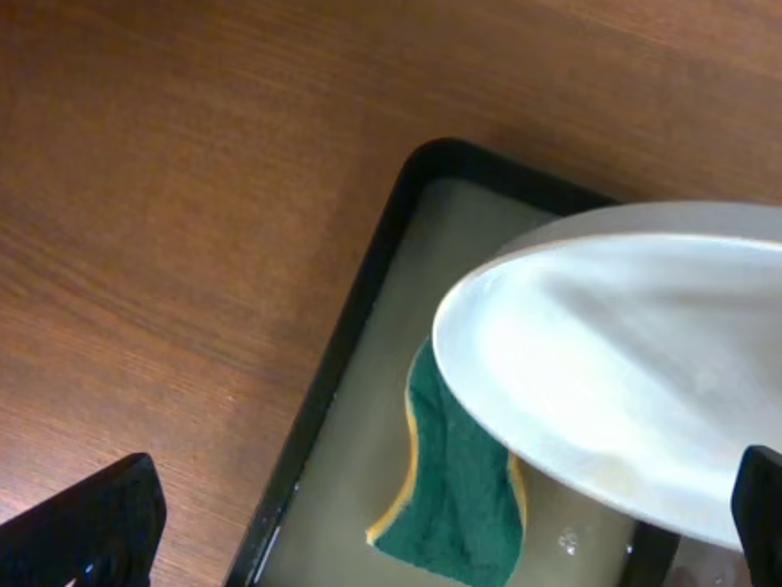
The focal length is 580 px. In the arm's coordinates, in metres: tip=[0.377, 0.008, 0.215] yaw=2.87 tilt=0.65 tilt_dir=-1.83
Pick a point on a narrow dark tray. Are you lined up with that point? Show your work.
Narrow dark tray: pixel (444, 158)
Spot straight below the gripper: (452, 421)
Gap right in the image ≈ -0.006 m
Gap up in the image ≈ 0.140 m
Image right, in the arm's axes = (cos(yaw), sin(yaw)) = (cos(2.87), sin(2.87)) = (-0.963, 0.268)
Image up, in the arm's axes = (-sin(yaw), cos(yaw)) = (-0.268, -0.963)
Move = gap right * image right + gap up * image up = -0.006 * (-0.963, 0.268) + 0.140 * (-0.268, -0.963) = (-0.032, -0.136) m
New position = tip + move = (0.377, 0.008) + (-0.032, -0.136) = (0.345, -0.128) m
Distance to move = sqrt((-0.032)^2 + (-0.136)^2) = 0.140 m
Lined up (within 0.02 m)? 0.140 >= 0.02, so no
